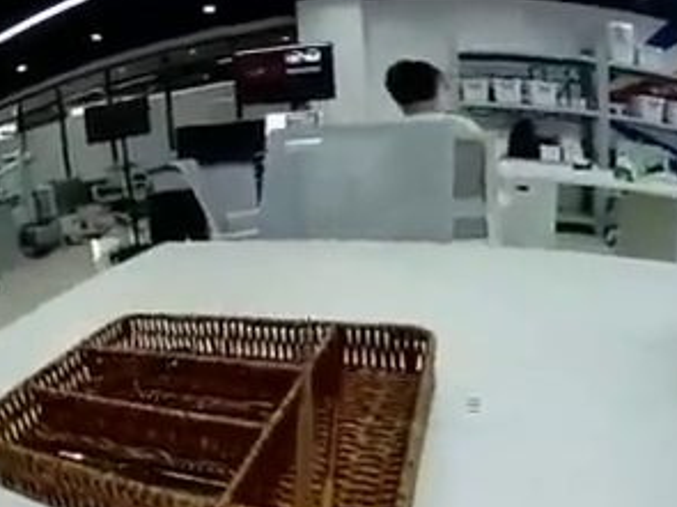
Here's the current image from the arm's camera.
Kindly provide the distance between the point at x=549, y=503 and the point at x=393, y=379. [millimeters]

159

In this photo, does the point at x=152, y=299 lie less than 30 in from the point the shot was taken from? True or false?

True

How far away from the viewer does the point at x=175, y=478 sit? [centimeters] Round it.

24

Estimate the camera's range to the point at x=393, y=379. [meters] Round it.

0.35

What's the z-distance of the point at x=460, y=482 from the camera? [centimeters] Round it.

24

